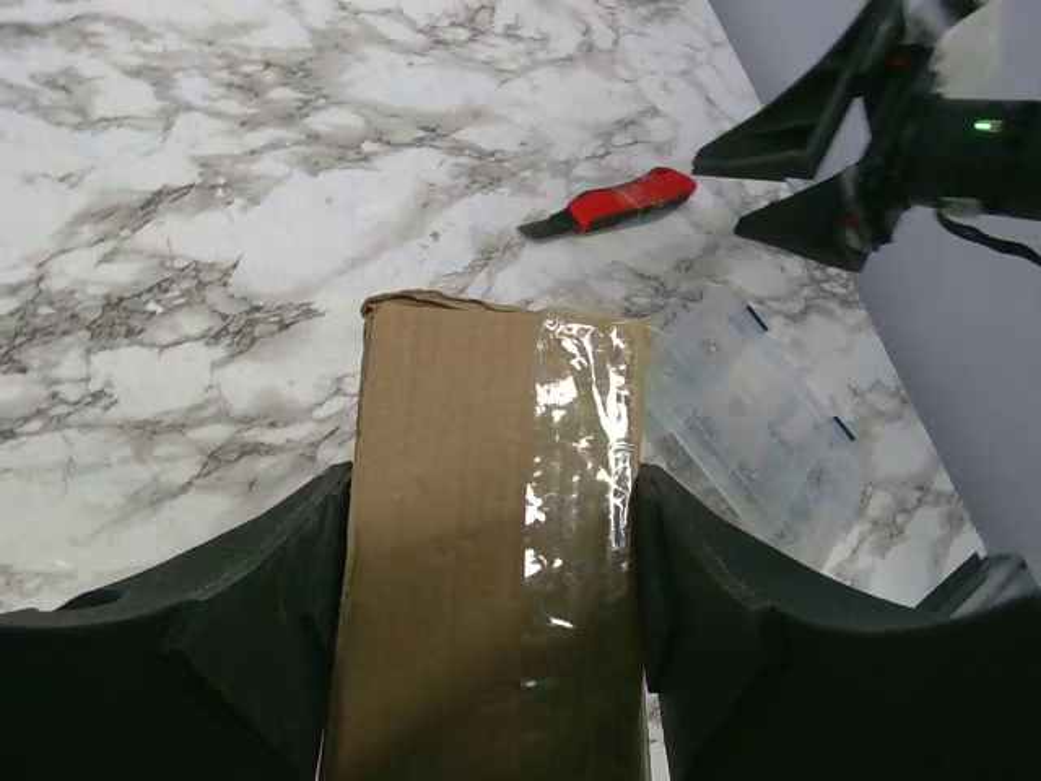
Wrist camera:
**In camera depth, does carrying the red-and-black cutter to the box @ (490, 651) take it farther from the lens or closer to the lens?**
closer

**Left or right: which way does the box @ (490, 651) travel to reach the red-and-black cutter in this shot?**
right

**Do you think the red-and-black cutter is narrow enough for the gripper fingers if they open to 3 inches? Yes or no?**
yes

